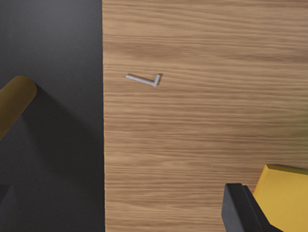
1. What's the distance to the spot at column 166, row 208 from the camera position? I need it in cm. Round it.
43
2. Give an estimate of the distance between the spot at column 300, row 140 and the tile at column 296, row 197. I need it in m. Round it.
0.08
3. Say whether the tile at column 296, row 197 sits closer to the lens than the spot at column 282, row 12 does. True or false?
False.
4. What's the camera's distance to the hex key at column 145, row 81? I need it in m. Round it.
0.35
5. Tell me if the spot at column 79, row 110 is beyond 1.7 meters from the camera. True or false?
False.
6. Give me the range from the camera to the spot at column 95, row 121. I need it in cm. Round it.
112
